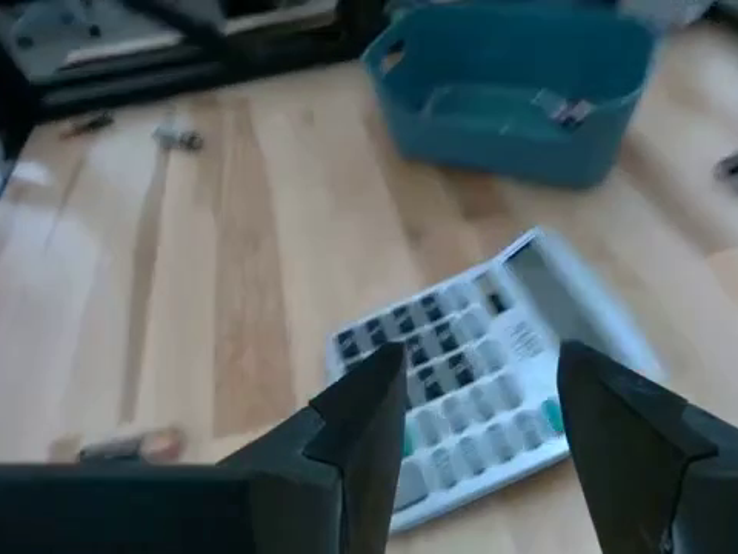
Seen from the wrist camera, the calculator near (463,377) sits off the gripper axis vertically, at 78 millimeters down.
